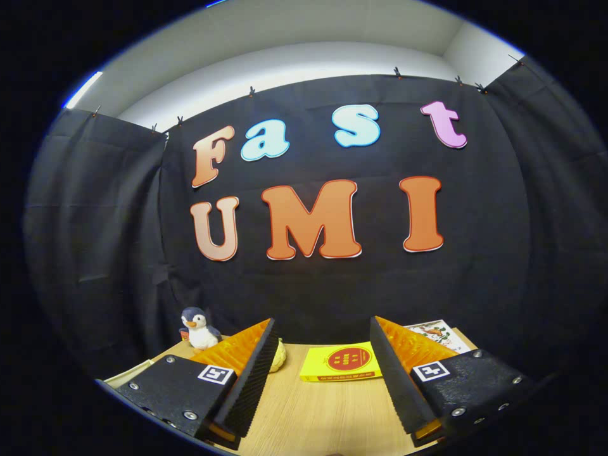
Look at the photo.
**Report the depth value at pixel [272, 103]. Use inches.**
Somewhere near 32 inches.

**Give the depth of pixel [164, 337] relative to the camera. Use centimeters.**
About 82 centimeters from the camera.

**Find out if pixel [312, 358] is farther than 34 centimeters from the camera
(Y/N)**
Y.

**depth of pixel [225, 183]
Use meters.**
Its depth is about 0.85 meters.

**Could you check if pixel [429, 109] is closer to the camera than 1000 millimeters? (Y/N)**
Y.

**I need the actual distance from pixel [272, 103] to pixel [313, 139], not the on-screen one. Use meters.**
Somewhere around 0.34 meters.

